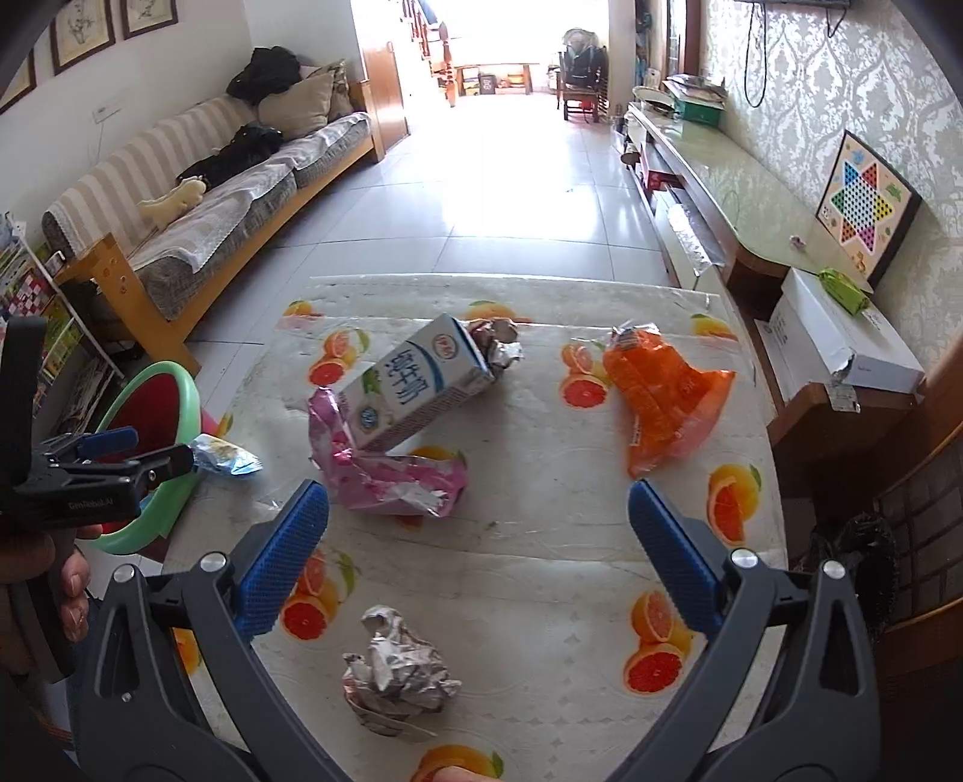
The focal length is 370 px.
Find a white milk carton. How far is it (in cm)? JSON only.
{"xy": [415, 379], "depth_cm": 25.3}
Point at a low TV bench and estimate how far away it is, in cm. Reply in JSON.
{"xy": [721, 175], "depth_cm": 75.6}
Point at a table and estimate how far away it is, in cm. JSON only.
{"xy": [541, 542], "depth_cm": 23.6}
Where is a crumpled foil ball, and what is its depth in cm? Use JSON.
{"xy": [397, 668], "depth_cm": 13.6}
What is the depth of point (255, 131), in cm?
120.6
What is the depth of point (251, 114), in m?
1.431
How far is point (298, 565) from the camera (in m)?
0.084
